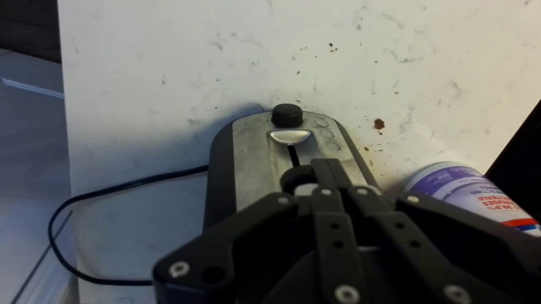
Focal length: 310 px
Looking at the round black knob, how wide is it?
2.9 centimeters.
The round black knob — depth?
28.7 centimeters.
